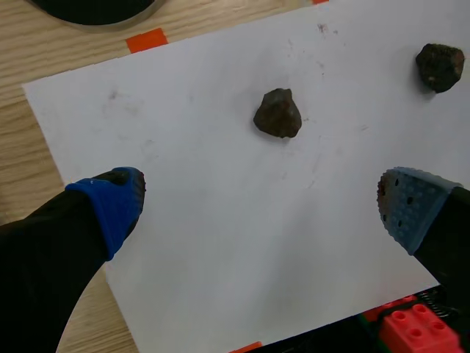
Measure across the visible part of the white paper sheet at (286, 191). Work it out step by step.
True size ~ 20.7 cm
Edge pixels: (242, 25), (322, 324)
Size in the image = sqrt((322 - 242)**2 + (324 - 25)**2) = 310 px
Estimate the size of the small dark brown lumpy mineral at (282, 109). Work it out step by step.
True size ~ 2.4 cm
Edge pixels: (271, 134), (291, 93)
Size in the image = sqrt((291 - 271)**2 + (134 - 93)**2) = 46 px
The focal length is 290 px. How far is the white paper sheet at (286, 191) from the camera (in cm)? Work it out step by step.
Distance = focal length * true size / size in the image = 290 * 20.7 / 310 = 19.4 cm
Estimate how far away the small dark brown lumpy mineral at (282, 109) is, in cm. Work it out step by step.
Distance = focal length * true size / size in the image = 290 * 2.4 / 46 = 15.1 cm
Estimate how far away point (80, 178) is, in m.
0.161
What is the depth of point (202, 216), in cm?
17.8
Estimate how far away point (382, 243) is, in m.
0.203
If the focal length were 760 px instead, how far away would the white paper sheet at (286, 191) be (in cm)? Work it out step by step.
Distance = focal length * true size / size in the image = 760 * 20.7 / 310 = 50.7 cm
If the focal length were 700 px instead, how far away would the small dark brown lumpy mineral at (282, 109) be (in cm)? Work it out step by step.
Distance = focal length * true size / size in the image = 700 * 2.4 / 46 = 36.5 cm
